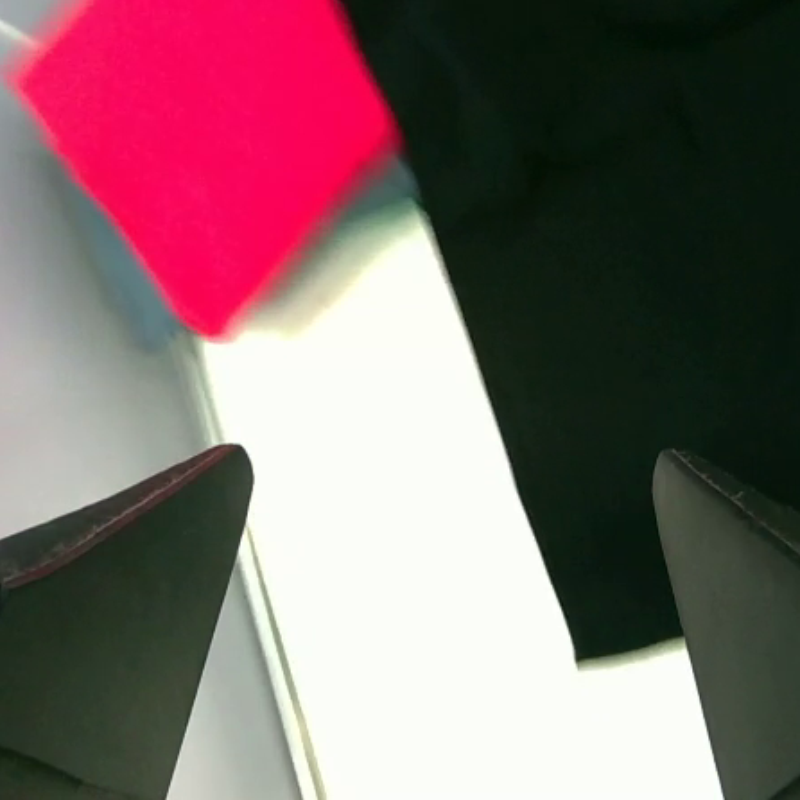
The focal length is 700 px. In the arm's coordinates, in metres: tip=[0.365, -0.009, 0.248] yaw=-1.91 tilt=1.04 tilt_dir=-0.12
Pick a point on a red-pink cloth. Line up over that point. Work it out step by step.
Red-pink cloth: at (203, 92)
Spot straight below the gripper: (622, 465)
Offset right in the image ≈ -0.196 m
Offset up in the image ≈ 0.190 m
Image right, in the arm's axes = (cos(yaw), sin(yaw)) = (cos(-1.91), sin(-1.91)) = (-0.333, -0.943)
Image up, in the arm's axes = (-sin(yaw), cos(yaw)) = (0.943, -0.333)
Move = offset right × image right + offset up × image up = -0.196 × (-0.333, -0.943) + 0.190 × (0.943, -0.333) = (0.244, 0.122) m
New position = tip + move = (0.365, -0.009) + (0.244, 0.122) = (0.609, 0.113) m
Distance to move = √(0.244² + 0.122²) = 0.273 m
Already lined up (within 0.02 m)? 0.273 ≥ 0.02, so no
